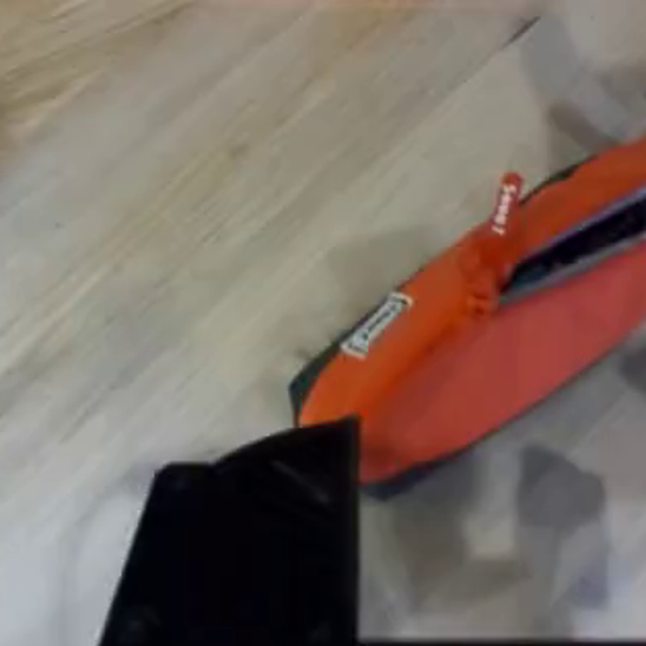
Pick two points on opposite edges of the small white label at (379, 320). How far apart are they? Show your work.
Physical span ≈ 3.6 cm
Edge pixels: (350, 354), (403, 294)
Apparent span = sqrt((403 - 350)^2 + (354 - 294)^2) = 80 px
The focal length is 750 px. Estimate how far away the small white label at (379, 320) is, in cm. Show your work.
Depth = focal length * physical span / apparent span = 750 * 3.6 / 80 = 33.8 cm
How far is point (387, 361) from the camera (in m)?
0.301
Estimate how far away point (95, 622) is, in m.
0.356
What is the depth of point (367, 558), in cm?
36.9
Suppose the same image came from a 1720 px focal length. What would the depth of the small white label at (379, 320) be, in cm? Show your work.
Depth = focal length * physical span / apparent span = 1720 * 3.6 / 80 = 77.4 cm
